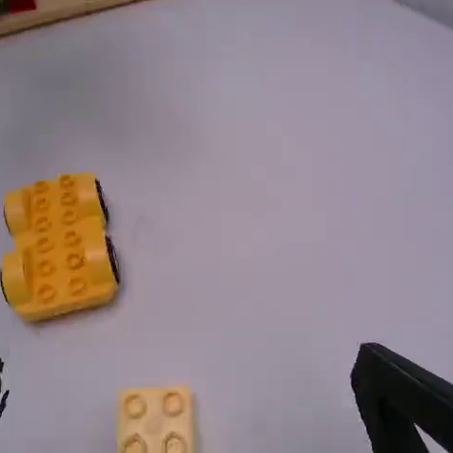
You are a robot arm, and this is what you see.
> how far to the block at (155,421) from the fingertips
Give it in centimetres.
7.3
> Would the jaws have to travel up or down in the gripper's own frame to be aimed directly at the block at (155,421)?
down
